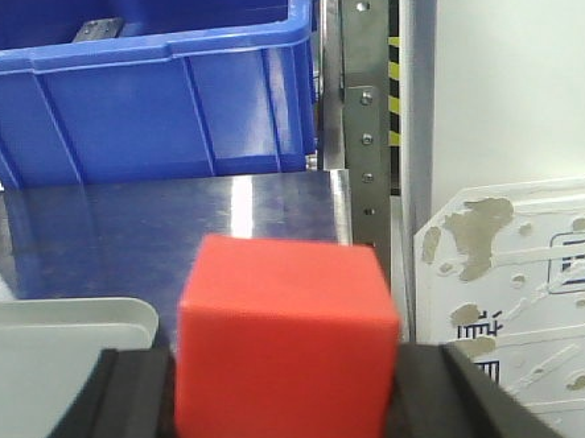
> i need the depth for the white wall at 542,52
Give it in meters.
Approximately 0.768 m.
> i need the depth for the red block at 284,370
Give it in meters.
Approximately 0.099 m.
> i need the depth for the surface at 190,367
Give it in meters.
Approximately 0.098 m.
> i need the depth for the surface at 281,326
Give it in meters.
Approximately 0.096 m.
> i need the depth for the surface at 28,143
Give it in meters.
Approximately 0.613 m.
